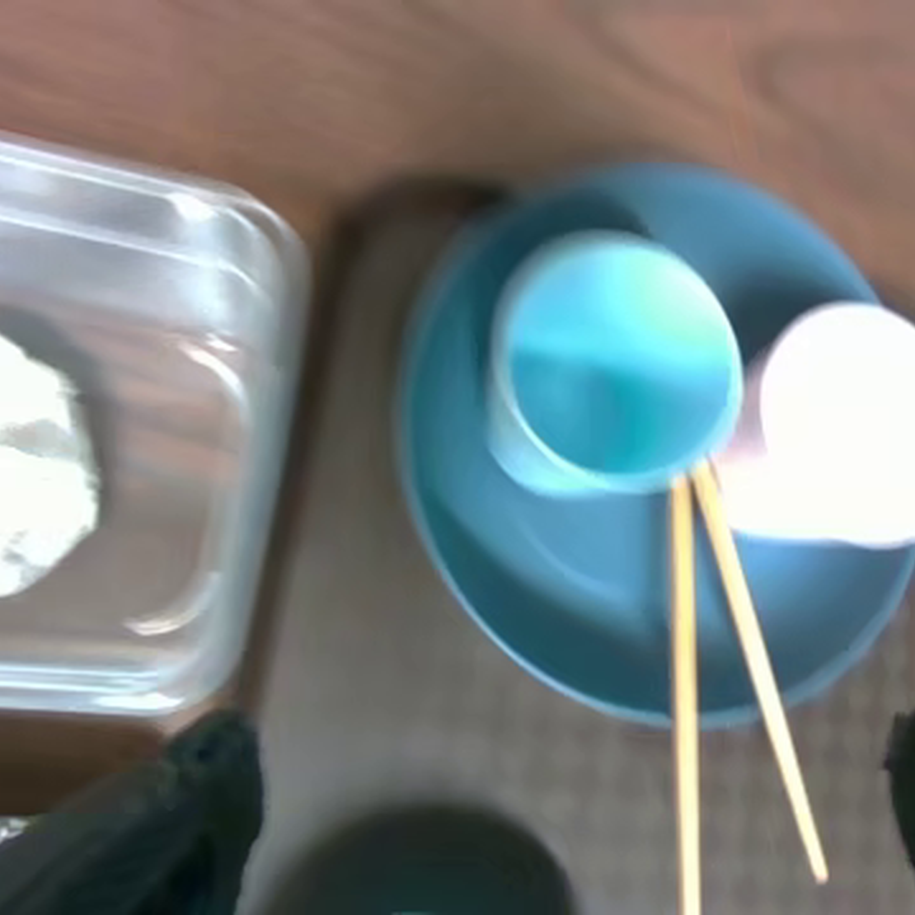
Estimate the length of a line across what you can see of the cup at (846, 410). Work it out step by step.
Physical size ~ 7.8 cm
Edges: (835, 539), (857, 303)
Apparent size = sqrt((857 - 835)**2 + (539 - 303)**2) = 237 px
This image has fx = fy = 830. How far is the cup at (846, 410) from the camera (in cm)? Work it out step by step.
Distance = focal length * physical size / apparent size = 830 * 7.8 / 237 = 27.3 cm
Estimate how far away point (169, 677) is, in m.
0.273
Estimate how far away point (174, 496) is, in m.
0.285
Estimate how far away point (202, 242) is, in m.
0.228
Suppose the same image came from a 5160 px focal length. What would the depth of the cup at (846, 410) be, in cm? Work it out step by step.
Distance = focal length * physical size / apparent size = 5160 * 7.8 / 237 = 169.8 cm
